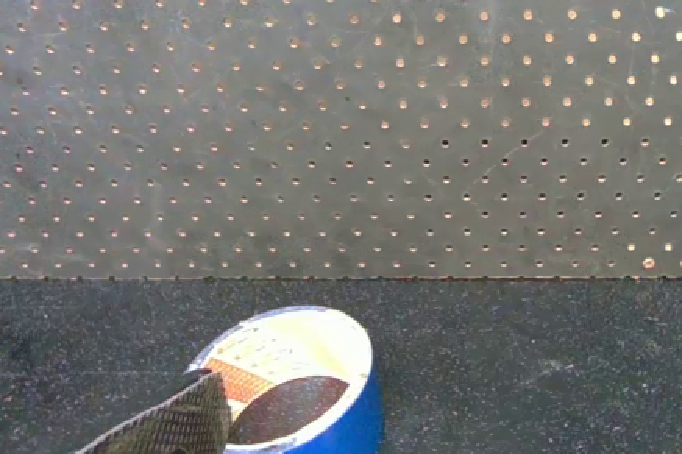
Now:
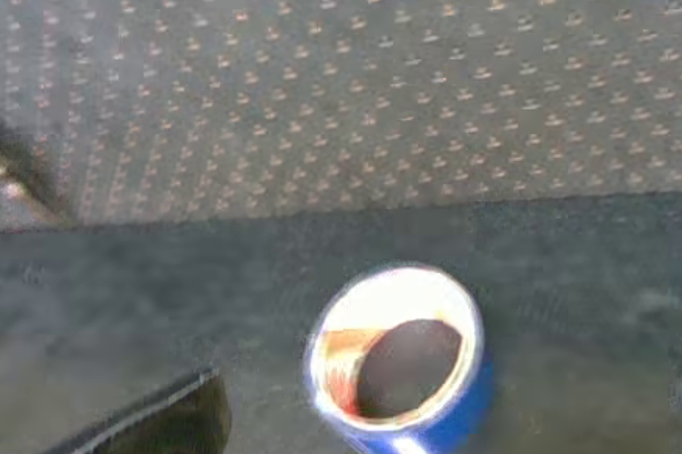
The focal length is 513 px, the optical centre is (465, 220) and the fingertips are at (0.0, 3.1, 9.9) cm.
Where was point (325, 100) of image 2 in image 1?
[257, 157]
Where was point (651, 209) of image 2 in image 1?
[553, 292]
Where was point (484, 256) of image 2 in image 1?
[389, 324]
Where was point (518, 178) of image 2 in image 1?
[430, 255]
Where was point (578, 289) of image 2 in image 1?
[479, 356]
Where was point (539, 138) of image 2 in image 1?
[452, 213]
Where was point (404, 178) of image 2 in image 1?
[321, 247]
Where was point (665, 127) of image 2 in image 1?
[564, 212]
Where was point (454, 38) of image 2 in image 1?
[384, 108]
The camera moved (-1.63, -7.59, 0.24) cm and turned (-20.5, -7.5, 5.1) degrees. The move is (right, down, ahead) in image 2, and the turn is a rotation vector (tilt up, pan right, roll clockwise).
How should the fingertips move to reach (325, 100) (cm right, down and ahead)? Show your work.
Same point in image 1: (257, 157)
Lens distortion: small
Without the rotation = (257, 157) rotated by (20.5, 7.5, -5.1) degrees = (301, -21)
Parallax in y = -21 - 100 = -121 px
Pixels from centre = -21 - 220 = -241 px
Depth = (focal length * move down - pixels from centre * move ahead) / parallax = (513 * (-7.59) - (-241) * 0.24) / (-121) = (-3893.67 - (-57.84)) / (-121) = -3835.83 / (-121) = 31.7 cm
Right of the camera = (x - centre x) * depth / focal length = (325 - 465) * 31.7 / 513 = -8.7 cm
Down from the camera = (y - centre y) * depth / focal length = (100 - 220) * 31.7 / 513 = -7.4 cm
From the fingertips = (right, down, depth) - fingertips = (-8.7, -7.4, 31.7) - (0.0, 3.1, 9.9) = (-8.7, -10.5, 21.8) cm
Between the fingers? no
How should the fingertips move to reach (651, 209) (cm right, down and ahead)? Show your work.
Same point in image 1: (553, 292)
Lens distortion: small
Without the rotation = (553, 292) rotated by (20.5, 7.5, -5.1) degrees = (625, 94)
Parallax in y = 94 - 209 = -115 px
Pixels from centre = 94 - 220 = -126 px
Depth = (focal length * move down - pixels from centre * move ahead) / parallax = (513 * (-7.59) - (-126) * 0.24) / (-115) = (-3893.67 - (-30.24)) / (-115) = -3863.43 / (-115) = 33.6 cm
Right of the camera = (x - centre x) * depth / focal length = (651 - 465) * 33.6 / 513 = 12.2 cm
Down from the camera = (y - centre y) * depth / focal length = (209 - 220) * 33.6 / 513 = -0.7 cm
From the fingertips = (right, down, depth) - fingertips = (12.2, -0.7, 33.6) - (0.0, 3.1, 9.9) = (12.2, -3.8, 23.7) cm
Between the fingers? no
